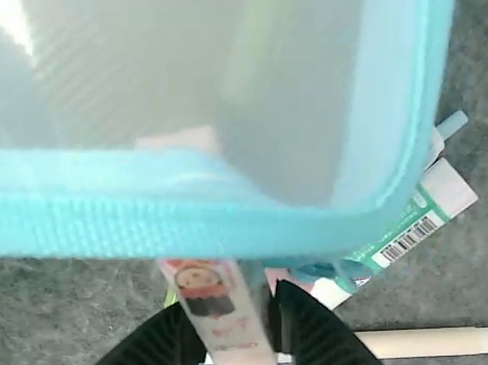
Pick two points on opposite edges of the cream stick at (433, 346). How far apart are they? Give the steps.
Real span ≈ 1.3 cm
Opposite edges: (433, 329), (434, 356)
Span in the image = √((434 − 433)² + (356 − 329)²) = 27 px
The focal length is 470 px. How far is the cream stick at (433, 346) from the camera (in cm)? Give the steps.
Distance from the camera = focal length × real span / span in the image = 470 × 1.3 / 27 = 22.6 cm
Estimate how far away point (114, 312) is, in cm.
21.1
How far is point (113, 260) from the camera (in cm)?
19.9
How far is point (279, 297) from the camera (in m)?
0.13
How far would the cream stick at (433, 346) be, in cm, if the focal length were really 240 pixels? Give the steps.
Distance from the camera = focal length × real span / span in the image = 240 × 1.3 / 27 = 11.6 cm
